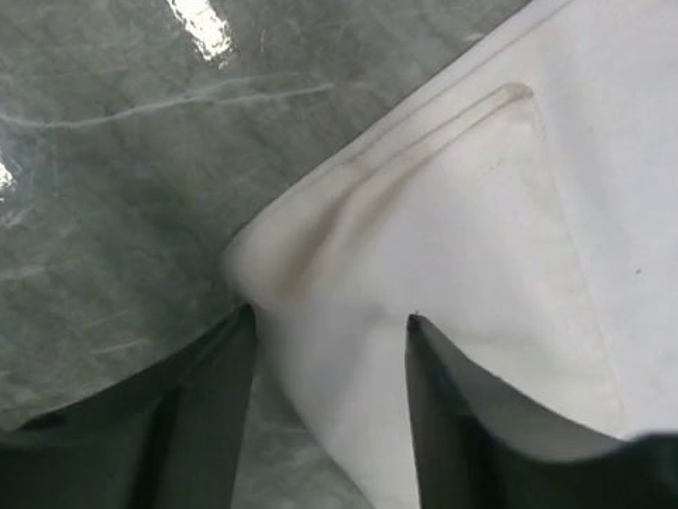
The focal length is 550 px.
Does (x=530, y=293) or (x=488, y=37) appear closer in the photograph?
(x=488, y=37)

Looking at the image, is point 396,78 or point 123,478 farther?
point 396,78

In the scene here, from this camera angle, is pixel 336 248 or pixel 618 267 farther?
pixel 618 267

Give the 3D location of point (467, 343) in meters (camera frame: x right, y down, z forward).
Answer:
(0.050, 0.035, 0.215)

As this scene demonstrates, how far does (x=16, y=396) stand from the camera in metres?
0.162

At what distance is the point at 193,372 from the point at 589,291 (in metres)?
0.189

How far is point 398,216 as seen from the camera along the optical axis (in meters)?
0.189

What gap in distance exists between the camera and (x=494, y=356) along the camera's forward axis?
0.222 metres

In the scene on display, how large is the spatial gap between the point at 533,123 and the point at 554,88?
0.015 meters

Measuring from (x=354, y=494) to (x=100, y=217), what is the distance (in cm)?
14.4

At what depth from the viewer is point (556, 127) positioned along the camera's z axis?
20.3 centimetres

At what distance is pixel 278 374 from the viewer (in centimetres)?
19.1

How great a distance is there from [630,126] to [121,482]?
0.723 feet

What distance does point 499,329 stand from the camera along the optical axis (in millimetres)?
219

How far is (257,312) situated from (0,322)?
73mm

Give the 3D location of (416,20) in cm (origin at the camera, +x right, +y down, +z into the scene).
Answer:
(2.4, -7.3, 17.2)

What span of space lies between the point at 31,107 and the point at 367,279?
0.366 ft

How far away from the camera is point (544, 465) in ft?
0.144

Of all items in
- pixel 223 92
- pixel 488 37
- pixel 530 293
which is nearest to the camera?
pixel 223 92

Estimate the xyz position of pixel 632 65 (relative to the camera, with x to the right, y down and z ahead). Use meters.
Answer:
(0.112, -0.072, 0.208)

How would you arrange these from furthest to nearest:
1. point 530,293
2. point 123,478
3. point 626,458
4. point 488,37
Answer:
point 530,293, point 488,37, point 123,478, point 626,458

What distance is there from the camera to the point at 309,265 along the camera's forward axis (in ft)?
0.601

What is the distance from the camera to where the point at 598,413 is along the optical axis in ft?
0.844
